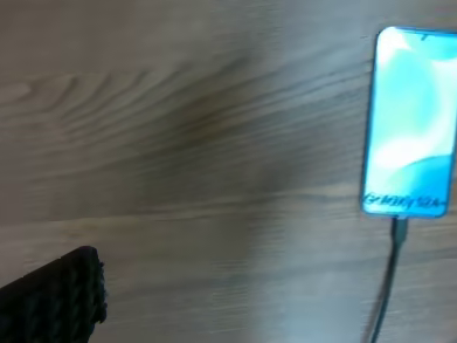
The phone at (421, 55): how far in front of the fingers, along the direction the hand points? [millimeters] Answer in a sentence. Moving straight along its axis, the tool tip reaches the level of the phone after 240 mm.
From the jaws, how far left or right is the phone? [millimeters] Answer in a sentence. The TCP must translate sideways to align with the phone, by 112 mm right.
